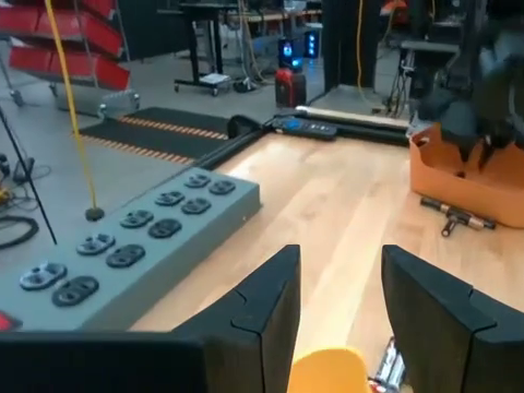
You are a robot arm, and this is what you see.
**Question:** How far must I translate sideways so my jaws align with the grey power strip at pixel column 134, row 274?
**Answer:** Close to 6.7 inches to the left.

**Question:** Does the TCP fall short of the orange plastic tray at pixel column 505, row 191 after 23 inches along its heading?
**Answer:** nope

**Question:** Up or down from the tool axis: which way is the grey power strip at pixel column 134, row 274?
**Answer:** In gripper coordinates, the vertical direction toward the grey power strip at pixel column 134, row 274 is down.

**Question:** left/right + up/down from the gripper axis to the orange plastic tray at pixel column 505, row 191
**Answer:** Shift 9.0 inches to the right and 3.3 inches down.

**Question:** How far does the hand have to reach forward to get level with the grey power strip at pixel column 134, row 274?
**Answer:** 6.9 inches along the approach axis.

